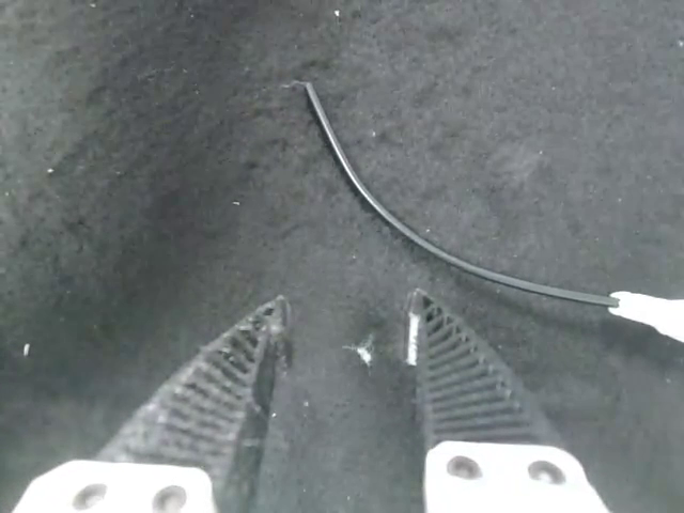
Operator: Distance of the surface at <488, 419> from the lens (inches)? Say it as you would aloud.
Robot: Four inches
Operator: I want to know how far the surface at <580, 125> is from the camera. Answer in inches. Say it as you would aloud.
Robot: Seven inches
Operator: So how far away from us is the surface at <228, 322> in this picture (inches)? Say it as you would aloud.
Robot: Six inches
